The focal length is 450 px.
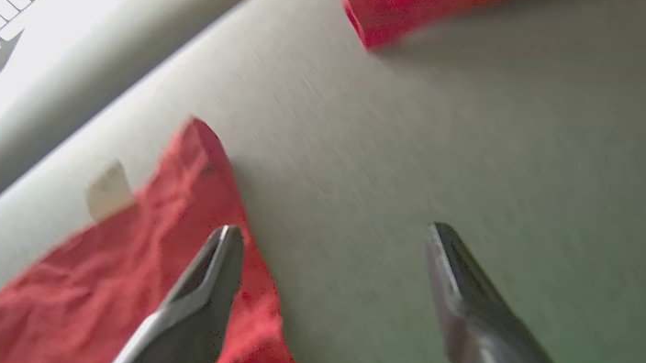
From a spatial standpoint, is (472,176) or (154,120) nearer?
(472,176)

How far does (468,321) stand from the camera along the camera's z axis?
0.080 metres

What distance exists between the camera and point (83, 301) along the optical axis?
0.735 ft

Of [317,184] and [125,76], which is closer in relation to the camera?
[317,184]

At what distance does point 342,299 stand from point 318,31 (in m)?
0.175

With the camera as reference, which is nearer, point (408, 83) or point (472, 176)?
point (472, 176)

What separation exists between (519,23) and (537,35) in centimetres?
1.2

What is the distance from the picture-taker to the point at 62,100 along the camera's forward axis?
24.18 inches

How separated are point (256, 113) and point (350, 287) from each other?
0.127 metres

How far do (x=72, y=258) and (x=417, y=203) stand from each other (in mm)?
187

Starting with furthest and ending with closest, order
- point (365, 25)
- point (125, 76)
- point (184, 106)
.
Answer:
point (125, 76), point (184, 106), point (365, 25)

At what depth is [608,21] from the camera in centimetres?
17.7

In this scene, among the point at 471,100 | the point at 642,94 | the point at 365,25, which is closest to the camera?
the point at 642,94

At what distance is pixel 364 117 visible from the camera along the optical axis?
0.212 meters

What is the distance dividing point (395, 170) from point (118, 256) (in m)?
0.146

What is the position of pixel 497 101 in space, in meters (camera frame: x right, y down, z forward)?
(0.070, -0.032, 0.181)

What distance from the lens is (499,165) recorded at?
165mm

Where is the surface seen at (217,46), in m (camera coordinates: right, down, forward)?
(-0.082, -0.106, 0.353)

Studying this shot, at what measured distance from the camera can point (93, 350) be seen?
0.202 meters

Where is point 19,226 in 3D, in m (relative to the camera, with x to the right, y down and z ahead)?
(-0.222, 0.033, 0.334)

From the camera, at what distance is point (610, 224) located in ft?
0.455

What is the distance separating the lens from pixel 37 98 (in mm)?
663

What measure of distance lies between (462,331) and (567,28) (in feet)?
0.514
